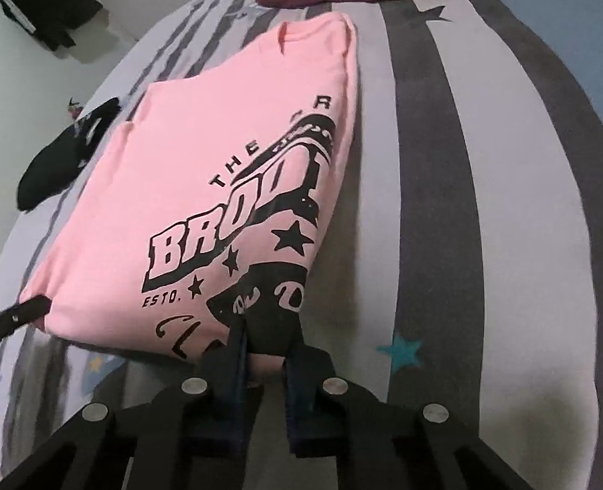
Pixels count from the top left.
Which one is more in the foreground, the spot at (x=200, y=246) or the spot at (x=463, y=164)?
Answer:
the spot at (x=463, y=164)
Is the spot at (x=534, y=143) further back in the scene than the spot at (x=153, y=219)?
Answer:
nope
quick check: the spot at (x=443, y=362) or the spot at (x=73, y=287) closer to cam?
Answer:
the spot at (x=443, y=362)
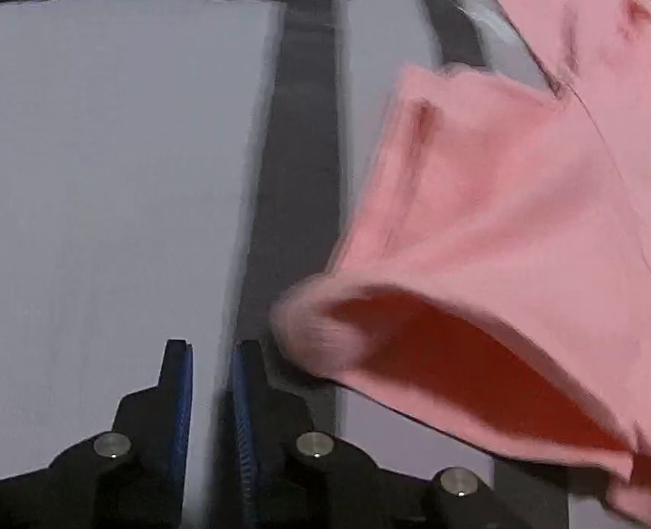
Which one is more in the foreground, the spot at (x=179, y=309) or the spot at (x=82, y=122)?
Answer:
the spot at (x=179, y=309)
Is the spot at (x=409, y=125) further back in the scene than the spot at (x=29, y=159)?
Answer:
yep
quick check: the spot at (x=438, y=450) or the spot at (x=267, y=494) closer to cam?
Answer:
the spot at (x=267, y=494)
